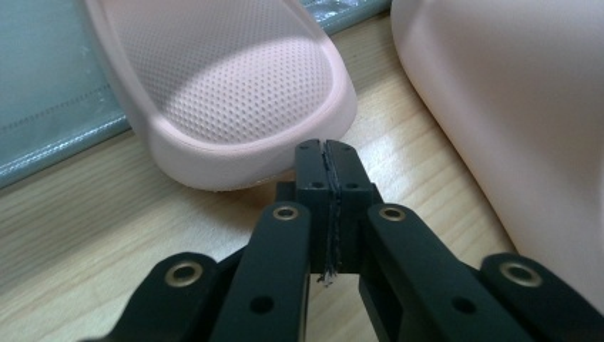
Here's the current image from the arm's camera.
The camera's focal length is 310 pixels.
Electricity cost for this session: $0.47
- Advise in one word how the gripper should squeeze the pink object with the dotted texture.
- Gently
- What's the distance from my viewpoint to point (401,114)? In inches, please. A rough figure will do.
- 6 inches
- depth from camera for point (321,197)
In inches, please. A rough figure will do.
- 3 inches
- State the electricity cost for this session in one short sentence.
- The electricity cost for this session is $0.47.
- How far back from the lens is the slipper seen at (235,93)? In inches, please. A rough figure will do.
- 4 inches
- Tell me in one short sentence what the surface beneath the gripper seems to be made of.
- It seems to be made of wood or a wood-look laminate.
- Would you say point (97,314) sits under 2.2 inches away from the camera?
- nope
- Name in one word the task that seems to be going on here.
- Tidying
